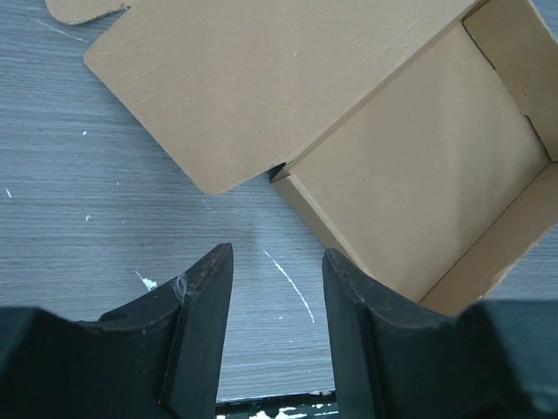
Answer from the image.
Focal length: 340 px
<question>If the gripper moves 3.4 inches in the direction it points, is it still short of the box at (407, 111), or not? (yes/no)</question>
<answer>Yes.</answer>
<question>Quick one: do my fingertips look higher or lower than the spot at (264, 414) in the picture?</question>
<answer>Higher.</answer>
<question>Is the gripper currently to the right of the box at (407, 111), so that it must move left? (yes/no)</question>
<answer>No.</answer>
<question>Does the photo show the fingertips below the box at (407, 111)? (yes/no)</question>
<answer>Yes.</answer>
